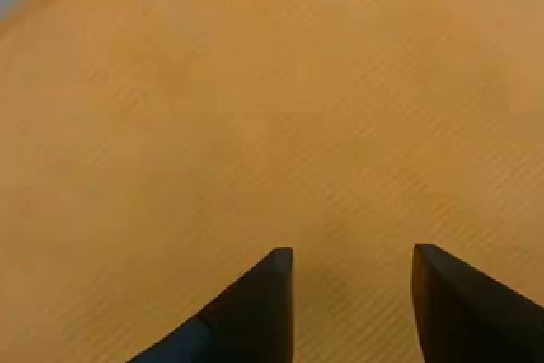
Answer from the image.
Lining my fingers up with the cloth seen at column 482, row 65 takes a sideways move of 37 mm right.
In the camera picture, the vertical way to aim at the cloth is up.
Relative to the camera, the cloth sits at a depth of 138 mm.
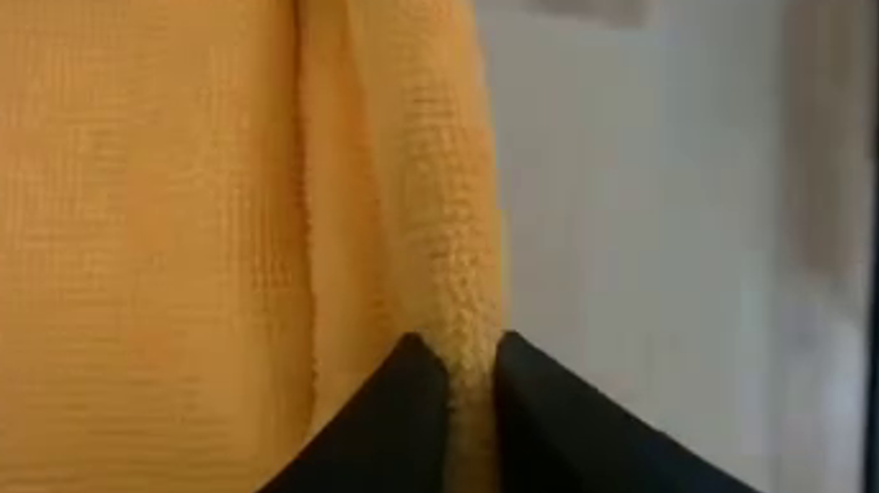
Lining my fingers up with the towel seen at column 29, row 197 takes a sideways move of 71 mm left.
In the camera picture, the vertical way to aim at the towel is up.
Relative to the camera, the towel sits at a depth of 144 mm.
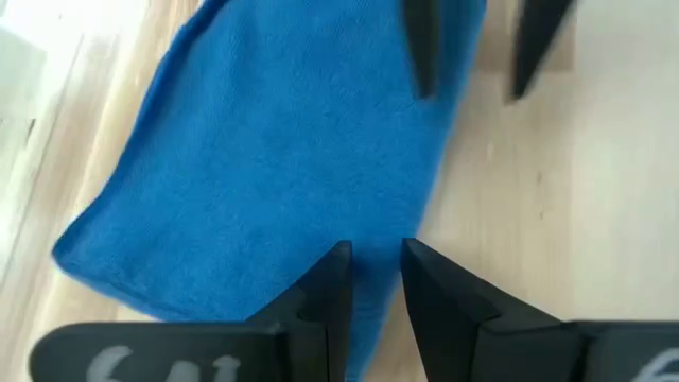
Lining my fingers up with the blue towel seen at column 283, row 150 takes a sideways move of 35 mm left.
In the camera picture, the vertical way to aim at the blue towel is up.
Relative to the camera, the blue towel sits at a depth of 144 mm.
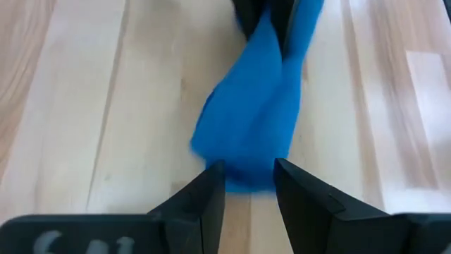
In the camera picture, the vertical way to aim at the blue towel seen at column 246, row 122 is up.
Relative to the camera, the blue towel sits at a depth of 122 mm.
